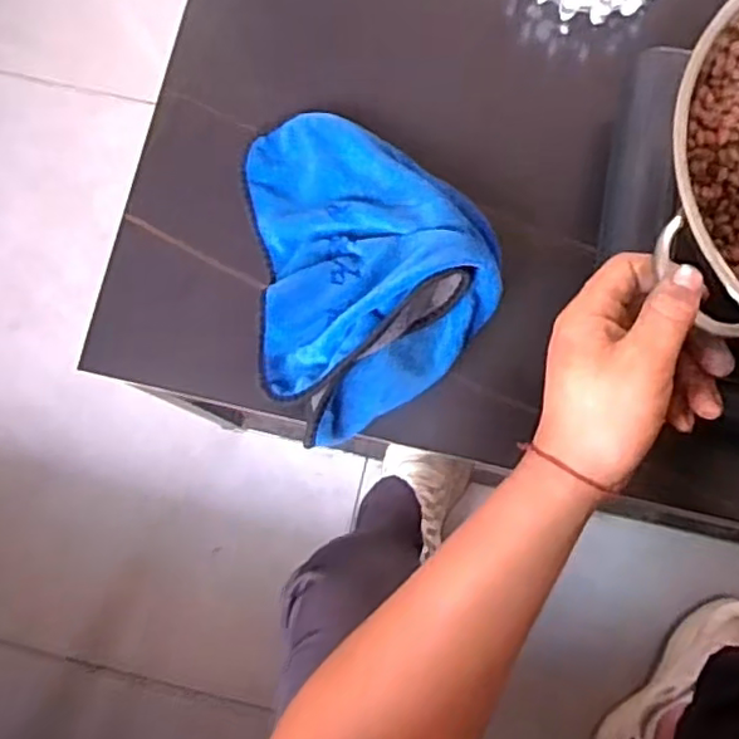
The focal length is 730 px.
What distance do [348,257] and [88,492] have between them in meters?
0.64

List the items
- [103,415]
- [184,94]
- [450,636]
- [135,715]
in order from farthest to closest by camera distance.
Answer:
[103,415] > [135,715] > [184,94] > [450,636]

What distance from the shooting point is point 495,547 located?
38.4 centimetres

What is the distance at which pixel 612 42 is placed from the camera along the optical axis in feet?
2.10

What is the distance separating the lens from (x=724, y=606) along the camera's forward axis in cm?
94.3

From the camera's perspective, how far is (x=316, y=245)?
0.56 m

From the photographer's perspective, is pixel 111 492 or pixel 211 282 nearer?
pixel 211 282

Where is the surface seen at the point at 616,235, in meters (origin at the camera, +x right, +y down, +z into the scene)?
(0.174, -0.094, 0.515)

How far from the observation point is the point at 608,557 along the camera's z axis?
3.359 ft

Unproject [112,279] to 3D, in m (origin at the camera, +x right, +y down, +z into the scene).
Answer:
(-0.202, -0.070, 0.574)

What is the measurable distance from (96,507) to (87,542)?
4.8 cm

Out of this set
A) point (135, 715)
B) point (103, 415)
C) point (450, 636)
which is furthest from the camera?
point (103, 415)

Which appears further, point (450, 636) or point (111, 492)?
point (111, 492)

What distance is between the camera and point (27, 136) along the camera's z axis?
1.04m

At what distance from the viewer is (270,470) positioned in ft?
3.30

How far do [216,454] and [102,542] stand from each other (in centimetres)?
19.5

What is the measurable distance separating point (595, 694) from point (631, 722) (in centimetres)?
6.6

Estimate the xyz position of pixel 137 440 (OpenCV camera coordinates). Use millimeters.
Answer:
(-321, 98, 1012)

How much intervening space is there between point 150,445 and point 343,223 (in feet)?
1.88

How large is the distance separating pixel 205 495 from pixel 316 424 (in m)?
0.53

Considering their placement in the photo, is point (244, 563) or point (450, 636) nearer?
point (450, 636)

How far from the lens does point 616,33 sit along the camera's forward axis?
63.8cm

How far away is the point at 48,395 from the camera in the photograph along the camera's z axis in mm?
1018
